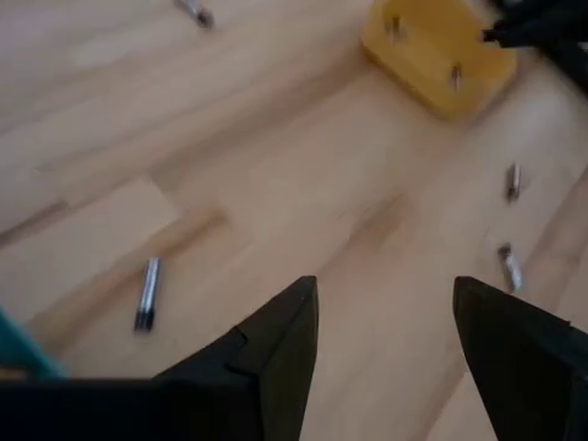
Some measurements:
the yellow tray seen at (441, 49) left/right from fingers:
Right: 9.6 centimetres
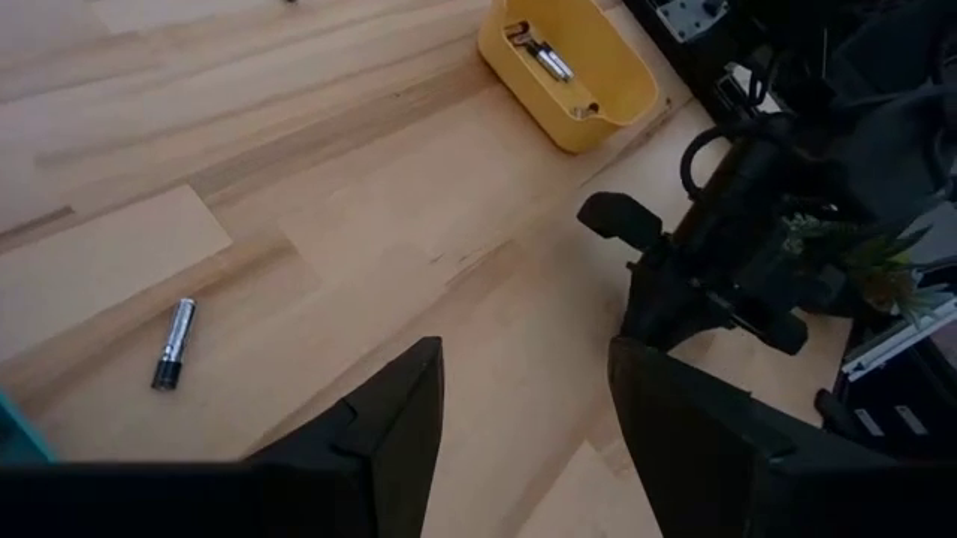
the dark-and-silver battery seen at (174, 342) left/right from fingers:
Left: 15.6 centimetres
